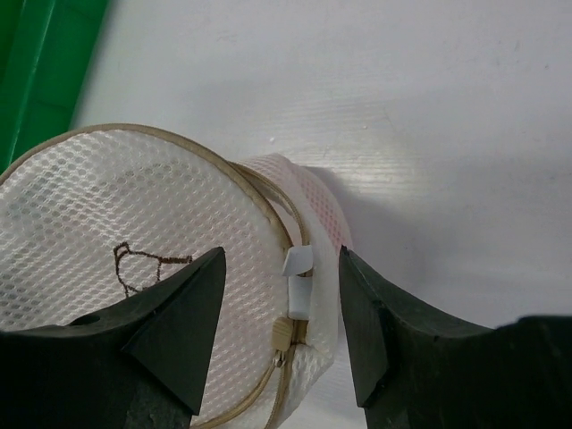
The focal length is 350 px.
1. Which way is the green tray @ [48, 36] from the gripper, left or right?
Left
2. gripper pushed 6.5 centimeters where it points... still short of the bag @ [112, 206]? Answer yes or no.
No
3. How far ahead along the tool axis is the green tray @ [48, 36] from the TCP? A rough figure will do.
34 centimeters
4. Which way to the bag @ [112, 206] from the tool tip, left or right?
Left
